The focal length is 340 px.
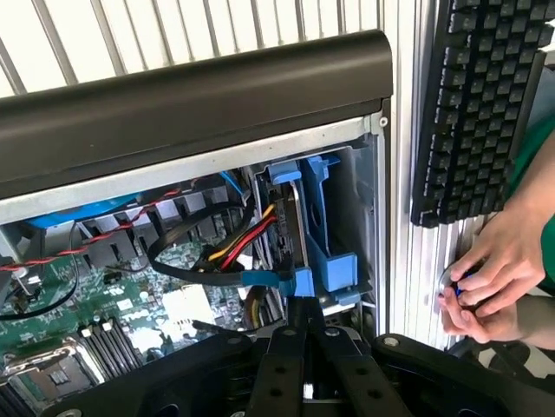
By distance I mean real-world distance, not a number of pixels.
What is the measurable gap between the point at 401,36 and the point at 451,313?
0.383 metres

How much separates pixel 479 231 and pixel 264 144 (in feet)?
1.428

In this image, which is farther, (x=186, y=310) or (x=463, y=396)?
(x=186, y=310)

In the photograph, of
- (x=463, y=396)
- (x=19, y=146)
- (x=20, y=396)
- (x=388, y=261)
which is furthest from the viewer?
(x=20, y=396)

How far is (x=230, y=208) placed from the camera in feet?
0.801

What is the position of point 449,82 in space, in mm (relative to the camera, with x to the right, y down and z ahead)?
(169, -127, 330)

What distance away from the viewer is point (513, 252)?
1.421 feet

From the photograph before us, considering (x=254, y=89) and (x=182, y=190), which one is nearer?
(x=254, y=89)

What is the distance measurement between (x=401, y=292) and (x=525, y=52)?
32.4cm

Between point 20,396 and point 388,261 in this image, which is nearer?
point 388,261

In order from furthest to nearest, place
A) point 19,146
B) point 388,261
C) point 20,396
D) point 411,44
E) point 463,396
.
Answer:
point 20,396
point 411,44
point 388,261
point 19,146
point 463,396

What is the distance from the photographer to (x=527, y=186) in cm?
49.0

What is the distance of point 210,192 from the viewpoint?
0.803ft

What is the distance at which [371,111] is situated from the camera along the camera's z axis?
174 mm

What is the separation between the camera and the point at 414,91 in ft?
1.206

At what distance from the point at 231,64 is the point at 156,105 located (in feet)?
0.125

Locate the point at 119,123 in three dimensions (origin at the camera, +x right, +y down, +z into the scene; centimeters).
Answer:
(-6.8, -3.8, 14.6)

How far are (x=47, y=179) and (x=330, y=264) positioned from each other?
0.166 meters

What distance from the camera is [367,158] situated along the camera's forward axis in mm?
210

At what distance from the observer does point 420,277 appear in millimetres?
491

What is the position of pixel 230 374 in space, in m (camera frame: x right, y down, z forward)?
(-0.014, 0.048, 0.100)

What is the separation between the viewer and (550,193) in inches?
18.40

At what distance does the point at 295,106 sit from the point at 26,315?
32.2 cm
